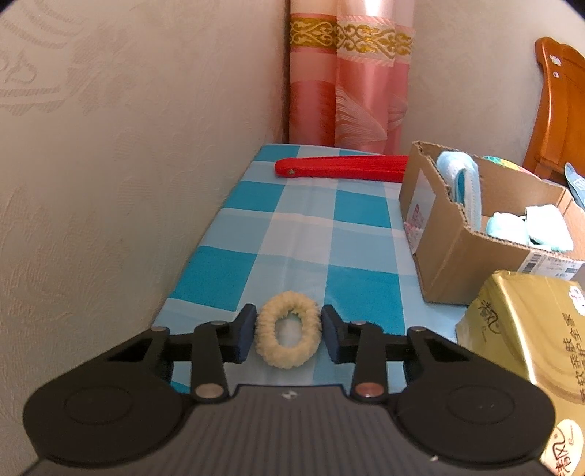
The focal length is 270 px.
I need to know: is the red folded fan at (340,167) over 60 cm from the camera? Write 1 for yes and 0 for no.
0
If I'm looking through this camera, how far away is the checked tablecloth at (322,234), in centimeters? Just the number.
23.2
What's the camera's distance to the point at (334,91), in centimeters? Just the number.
43.8
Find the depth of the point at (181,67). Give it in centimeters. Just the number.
14.6
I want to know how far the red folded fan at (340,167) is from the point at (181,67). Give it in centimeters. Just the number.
21.0
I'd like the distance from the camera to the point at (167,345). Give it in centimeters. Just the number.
8.3
